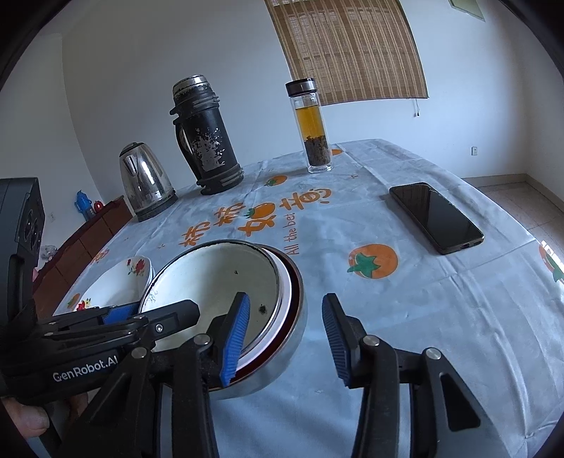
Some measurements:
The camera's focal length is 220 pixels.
Query: Find the distance between the surface at <372, 115> and the camera. In mm, please. A rough figure will do.
Result: 1465 millimetres
Query: I need the actual distance from the surface at <408, 128> to the surface at <427, 222>, not the on-screen one. In mm, please. A rough figure will do.
Result: 1820 millimetres
Query: Tell me the distance between the camera and the surface at <427, 222>. In mm, please. A rough figure will do.
Result: 222 millimetres
Query: How far is the surface at <299, 426> to the surface at <338, 160> (mm)? A rough figure will do.
Result: 548 millimetres
Query: Judging from the image, how far is the surface at <121, 193> from the surface at <447, 174> (mm)? A rough figure will do.
Result: 2801 millimetres
Query: Give me the range from the camera to the surface at <408, 128>. In mm, please. A rough figure will do.
Result: 1468 millimetres
Query: From this vantage point, how far off is the surface at <338, 160> (mm)? A rough figure will do.
Result: 519 millimetres
Query: How far does the camera sit from the surface at <447, 174> (mm)? A rough figure will do.
Result: 316 millimetres
